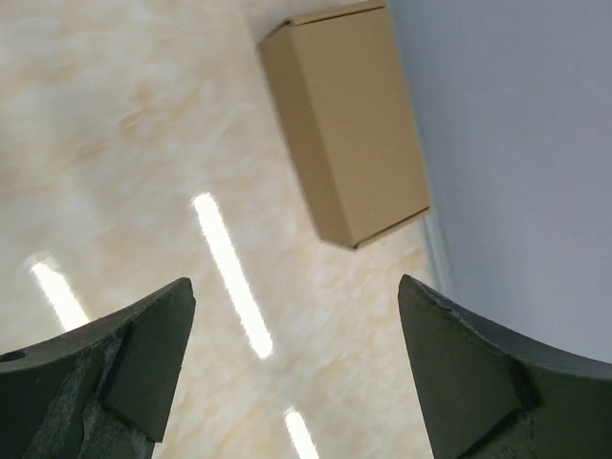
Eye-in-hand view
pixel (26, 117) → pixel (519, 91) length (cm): 37.9
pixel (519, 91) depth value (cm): 32.1
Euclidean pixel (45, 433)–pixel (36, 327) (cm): 24.5
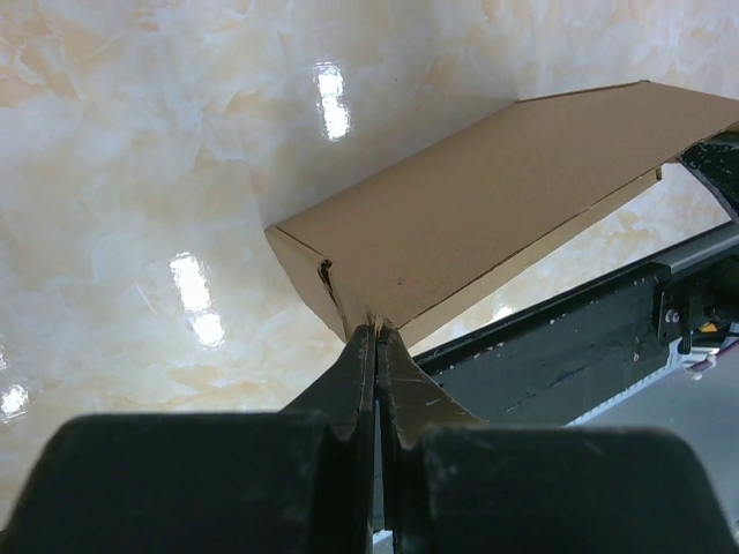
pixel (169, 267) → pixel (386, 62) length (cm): 15.6
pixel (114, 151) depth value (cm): 19.9
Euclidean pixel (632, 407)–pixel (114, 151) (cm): 50.2
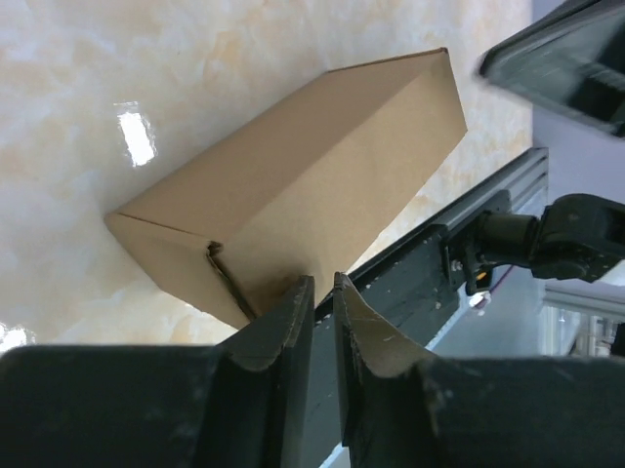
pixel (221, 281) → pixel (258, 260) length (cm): 1.4
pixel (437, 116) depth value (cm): 21.0
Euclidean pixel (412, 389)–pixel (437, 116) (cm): 20.0
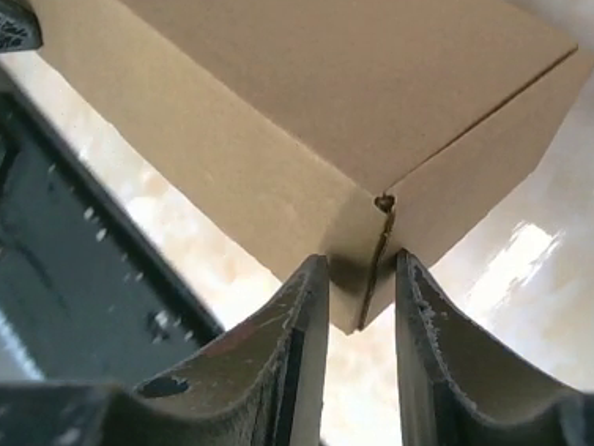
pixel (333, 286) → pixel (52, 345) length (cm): 31.0
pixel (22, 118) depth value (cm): 42.2
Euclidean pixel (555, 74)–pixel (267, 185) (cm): 8.1
